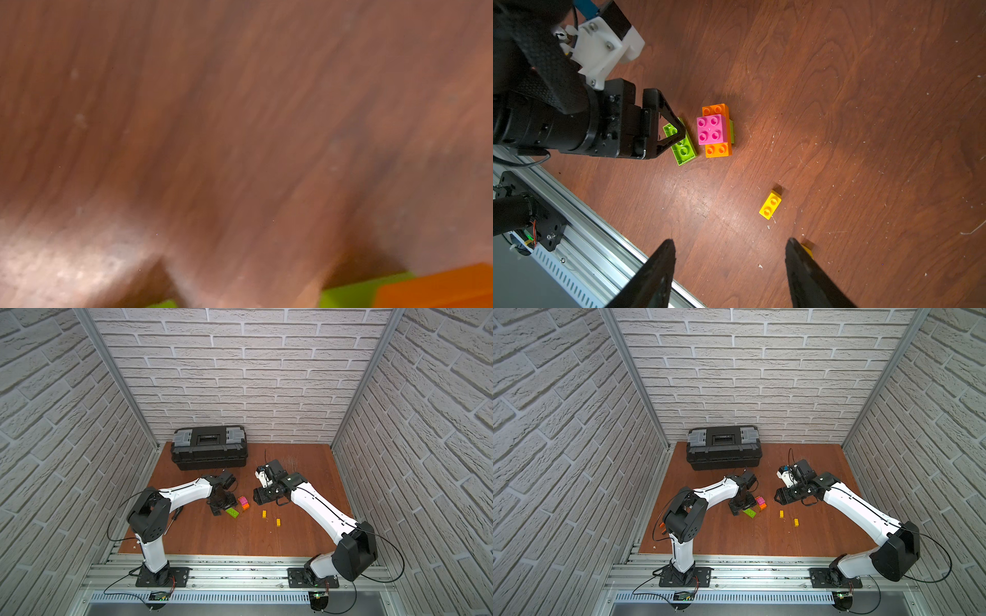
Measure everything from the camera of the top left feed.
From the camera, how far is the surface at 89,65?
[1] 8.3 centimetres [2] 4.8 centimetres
1
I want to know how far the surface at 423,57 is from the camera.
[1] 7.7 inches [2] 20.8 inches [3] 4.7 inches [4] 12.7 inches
3
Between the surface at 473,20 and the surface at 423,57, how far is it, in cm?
1.3 centimetres.
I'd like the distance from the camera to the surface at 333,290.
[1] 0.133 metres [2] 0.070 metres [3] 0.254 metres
1
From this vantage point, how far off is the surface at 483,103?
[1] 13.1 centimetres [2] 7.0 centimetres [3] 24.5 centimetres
1
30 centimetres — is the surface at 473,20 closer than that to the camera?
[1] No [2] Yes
2
